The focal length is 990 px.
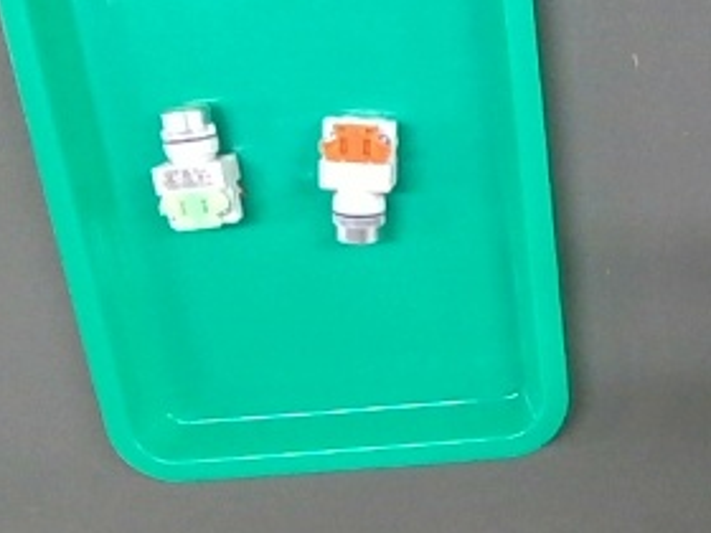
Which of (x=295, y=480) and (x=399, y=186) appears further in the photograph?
(x=295, y=480)

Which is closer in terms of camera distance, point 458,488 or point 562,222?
point 562,222

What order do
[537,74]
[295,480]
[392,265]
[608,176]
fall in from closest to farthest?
[537,74] → [608,176] → [392,265] → [295,480]

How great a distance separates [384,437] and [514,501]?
9.0 cm

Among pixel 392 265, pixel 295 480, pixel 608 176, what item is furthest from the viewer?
pixel 295 480

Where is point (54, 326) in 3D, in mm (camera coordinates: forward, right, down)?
(603, -172, 36)

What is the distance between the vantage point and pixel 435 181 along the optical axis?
0.536m

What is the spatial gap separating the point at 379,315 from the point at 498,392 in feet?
0.267

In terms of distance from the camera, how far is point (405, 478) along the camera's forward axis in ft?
1.930

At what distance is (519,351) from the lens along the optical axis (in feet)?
1.810

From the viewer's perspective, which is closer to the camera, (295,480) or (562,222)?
(562,222)

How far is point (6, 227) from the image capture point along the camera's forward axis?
590 mm

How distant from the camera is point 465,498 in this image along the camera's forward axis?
0.585m

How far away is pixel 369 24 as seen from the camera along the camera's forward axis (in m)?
0.520

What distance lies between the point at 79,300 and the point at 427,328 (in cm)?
19.0

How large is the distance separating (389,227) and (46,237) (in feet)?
0.641

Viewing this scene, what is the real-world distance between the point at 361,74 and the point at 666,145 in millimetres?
165

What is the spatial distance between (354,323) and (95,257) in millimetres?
144

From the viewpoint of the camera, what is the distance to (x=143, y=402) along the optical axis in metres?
0.590

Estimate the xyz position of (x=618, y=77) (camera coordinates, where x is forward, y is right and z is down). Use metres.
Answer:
(0.502, 0.136, -0.098)

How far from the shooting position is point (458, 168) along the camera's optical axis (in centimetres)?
53.1

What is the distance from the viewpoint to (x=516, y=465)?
22.55 inches

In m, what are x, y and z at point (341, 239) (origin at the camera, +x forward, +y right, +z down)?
(0.528, -0.006, -0.014)
